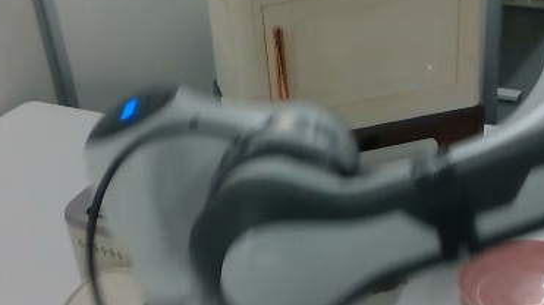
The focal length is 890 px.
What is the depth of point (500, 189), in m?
0.48
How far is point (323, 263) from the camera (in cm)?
48.5
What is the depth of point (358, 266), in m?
0.49
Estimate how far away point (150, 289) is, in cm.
61.5
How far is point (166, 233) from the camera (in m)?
0.58
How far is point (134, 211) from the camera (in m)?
0.57
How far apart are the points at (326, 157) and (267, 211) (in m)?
0.07
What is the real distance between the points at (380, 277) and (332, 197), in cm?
5.6
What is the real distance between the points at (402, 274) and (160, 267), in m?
0.18
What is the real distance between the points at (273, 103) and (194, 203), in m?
0.08
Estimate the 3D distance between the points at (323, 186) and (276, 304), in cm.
7.0
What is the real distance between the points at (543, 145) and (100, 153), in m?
0.27
